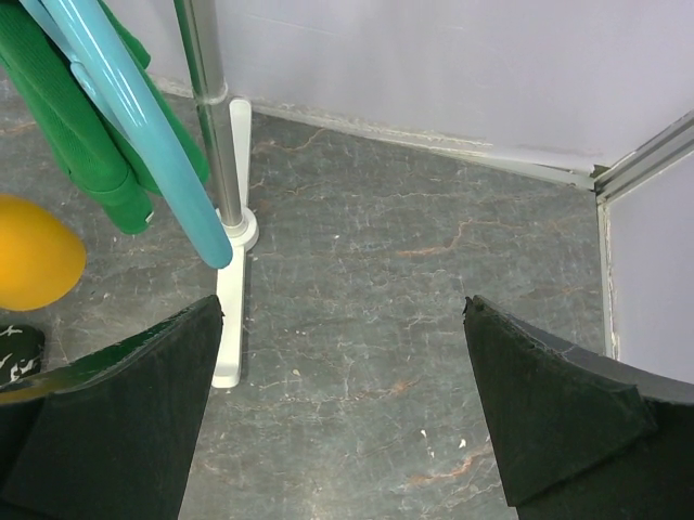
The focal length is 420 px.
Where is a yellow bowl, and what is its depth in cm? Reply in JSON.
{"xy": [41, 254], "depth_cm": 32.5}
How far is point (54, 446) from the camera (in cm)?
6.4
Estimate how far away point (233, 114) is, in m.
0.57
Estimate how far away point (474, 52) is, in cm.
46.6
